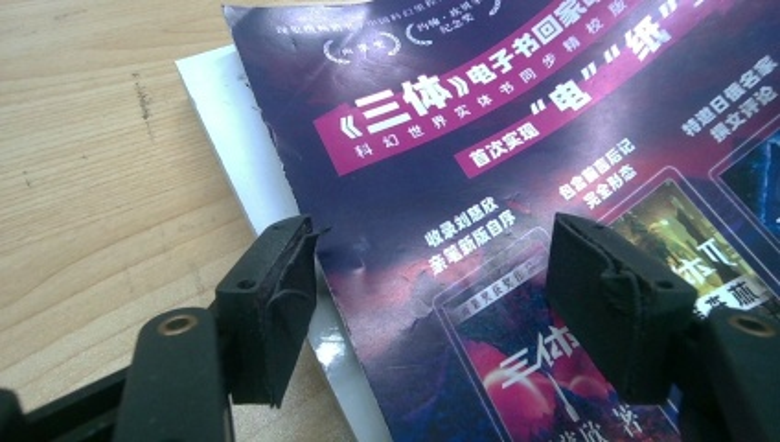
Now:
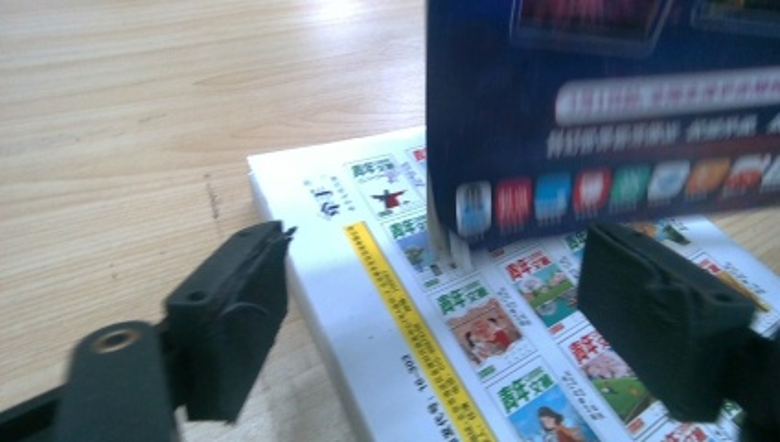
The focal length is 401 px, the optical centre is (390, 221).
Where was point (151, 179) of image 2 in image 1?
[71, 80]
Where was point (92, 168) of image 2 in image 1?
[0, 70]
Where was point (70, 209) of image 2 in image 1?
out of view
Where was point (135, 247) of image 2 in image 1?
[52, 153]
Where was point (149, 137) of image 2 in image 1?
[68, 35]
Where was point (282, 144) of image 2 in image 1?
[222, 37]
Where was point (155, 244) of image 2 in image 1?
[76, 148]
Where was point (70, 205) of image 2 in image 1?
out of view
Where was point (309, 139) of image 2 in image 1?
hidden
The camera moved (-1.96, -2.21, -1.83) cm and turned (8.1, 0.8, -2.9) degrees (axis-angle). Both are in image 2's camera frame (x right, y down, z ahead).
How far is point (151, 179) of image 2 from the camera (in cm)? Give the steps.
In image 1: (71, 80)
Lens distortion: small
Without the rotation = (71, 80) rotated by (-8.1, -0.8, 2.9) degrees = (81, 125)
Parallax in x = 81 - 151 = -70 px
Pixels from centre = 81 - 390 = -309 px
Depth = (focal length × move right - pixels from centre × move ahead) / parallax = (401 × (-1.96) - (-309) × (-1.83)) / (-70) = (-785.96 - 565.47) / (-70) = -1351.43 / (-70) = 19.3 cm
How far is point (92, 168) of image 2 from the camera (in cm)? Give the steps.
In image 1: (0, 70)
Lens distortion: small
Without the rotation = (0, 70) rotated by (-8.1, -0.8, 2.9) degrees = (13, 112)
Parallax in x = 13 - 92 = -79 px
Pixels from centre = 13 - 390 = -377 px
Depth = (focal length × move right - pixels from centre × move ahead) / parallax = (401 × (-1.96) - (-377) × (-1.83)) / (-79) = (-785.96 - 689.91) / (-79) = -1475.87 / (-79) = 18.7 cm
